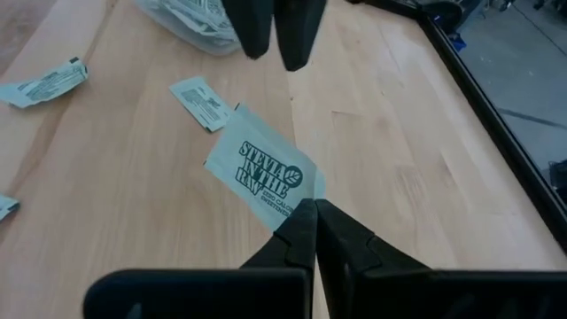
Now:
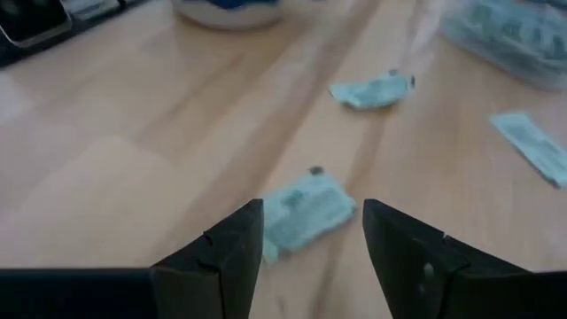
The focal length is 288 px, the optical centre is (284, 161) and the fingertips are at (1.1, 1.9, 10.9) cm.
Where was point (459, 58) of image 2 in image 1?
[154, 29]
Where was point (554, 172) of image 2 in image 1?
[209, 122]
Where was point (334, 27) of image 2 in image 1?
[7, 14]
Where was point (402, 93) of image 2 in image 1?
[80, 80]
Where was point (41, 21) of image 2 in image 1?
out of view
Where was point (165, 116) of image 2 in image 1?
out of view
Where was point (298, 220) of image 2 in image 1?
out of view
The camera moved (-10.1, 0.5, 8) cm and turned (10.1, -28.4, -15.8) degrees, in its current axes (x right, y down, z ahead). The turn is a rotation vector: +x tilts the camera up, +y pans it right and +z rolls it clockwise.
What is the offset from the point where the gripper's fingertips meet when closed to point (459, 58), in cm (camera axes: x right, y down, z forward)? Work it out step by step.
In image 1: (154, 29)
Lens distortion: small
Corrected for the turn = (154, 29) rotated by (-10.1, 28.4, 15.8) degrees = (335, 85)
Disparity in x = 335 - 459 = -124 px
Pixels from centre = 335 - 284 = 51 px
Depth = (focal length × move right - pixels from centre × move ahead) / disparity = (288 × (-10.1) - 51 × 8) / (-124) = (-2908.8 - 408) / (-124) = -3316.8 / (-124) = 26.7 cm
Right of the camera ≈ 16.3 cm
Down from the camera ≈ -9.7 cm
Offset = (right, down, depth) - fingertips = (16.3, -9.7, 26.7) - (1.1, 1.9, 10.9) = (15.2, -11.6, 15.8) cm
Between the fingers? no
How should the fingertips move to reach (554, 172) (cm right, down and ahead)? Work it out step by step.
In image 1: (209, 122)
Lens distortion: small
Corrected for the turn = (209, 122) rotated by (-10.1, 28.4, 15.8) degrees = (360, 175)
Disparity in x = 360 - 554 = -194 px
Pixels from centre = 360 - 284 = 76 px
Depth = (focal length × move right - pixels from centre × move ahead) / disparity = (288 × (-10.1) - 76 × 8) / (-194) = (-2908.8 - 608) / (-194) = -3516.8 / (-194) = 18.1 cm
Right of the camera = (x - centre x) × depth / focal length = (554 - 284) × 18.1 / 288 = 17.0 cm
Down from the camera = (y - centre y) × depth / focal length = (172 - 161) × 18.1 / 288 = 0.7 cm
Offset = (right, down, depth) - fingertips = (17.0, 0.7, 18.1) - (1.1, 1.9, 10.9) = (15.9, -1.2, 7.2) cm
Between the fingers? no
